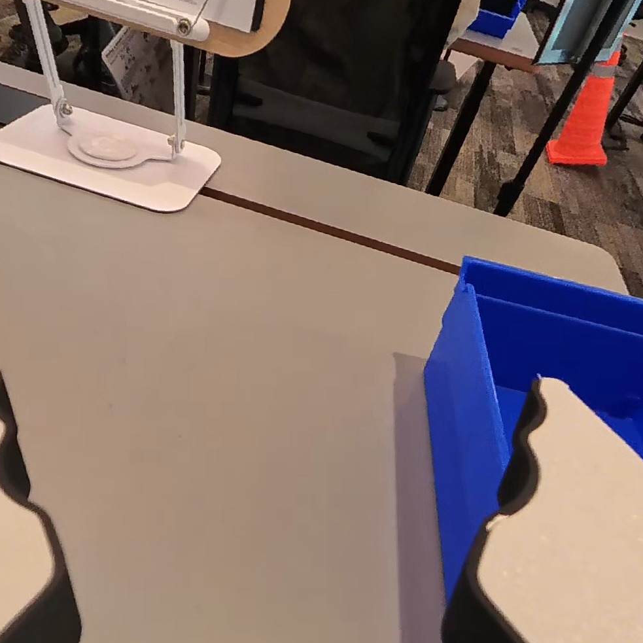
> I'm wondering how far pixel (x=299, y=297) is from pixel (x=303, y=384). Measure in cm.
11.0 cm.
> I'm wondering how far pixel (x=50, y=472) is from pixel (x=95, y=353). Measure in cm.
10.4 cm.
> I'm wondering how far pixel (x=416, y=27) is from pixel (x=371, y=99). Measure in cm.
17.2 cm.
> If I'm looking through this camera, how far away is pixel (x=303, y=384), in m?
0.402 m.
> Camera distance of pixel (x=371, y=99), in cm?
130.8 cm.
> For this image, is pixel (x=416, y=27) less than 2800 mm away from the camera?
Yes.
